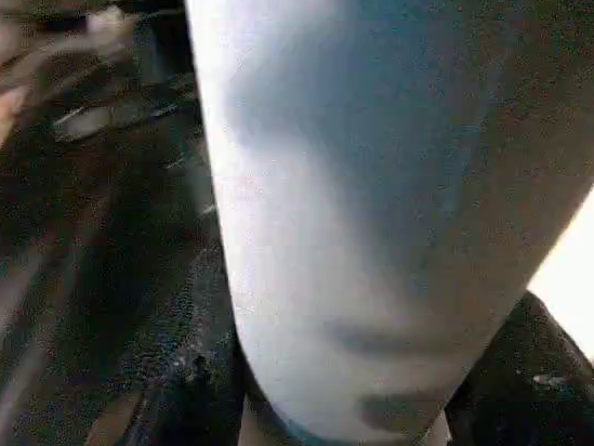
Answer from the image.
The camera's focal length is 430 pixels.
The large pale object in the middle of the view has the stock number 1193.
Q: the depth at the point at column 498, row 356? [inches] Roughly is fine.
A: 3
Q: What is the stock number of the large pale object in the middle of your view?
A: 1193
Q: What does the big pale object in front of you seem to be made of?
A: It seems to be made of smooth plastic.
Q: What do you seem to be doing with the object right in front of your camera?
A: Possibly gripping or handling it
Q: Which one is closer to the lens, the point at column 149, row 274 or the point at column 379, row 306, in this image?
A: point at column 379, row 306
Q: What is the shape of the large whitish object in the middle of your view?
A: Long, narrowing towards the bottom
